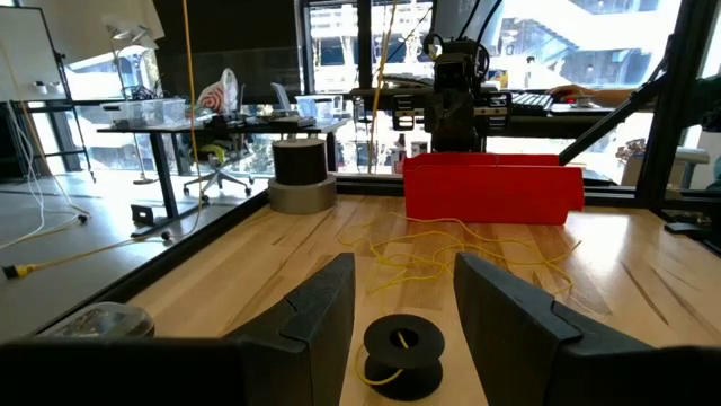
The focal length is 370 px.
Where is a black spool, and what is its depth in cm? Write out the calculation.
Location: (391, 356)
Edge pixels: (367, 358), (438, 358)
Size in the image = 438 - 367 = 71 px
Physical size ≈ 5.6 cm
Depth = focal length * physical size / size in the image = 370 * 5.6 / 71 = 29.2 cm
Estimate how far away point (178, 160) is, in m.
3.39
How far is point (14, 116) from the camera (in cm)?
364.2
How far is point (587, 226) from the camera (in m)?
0.63
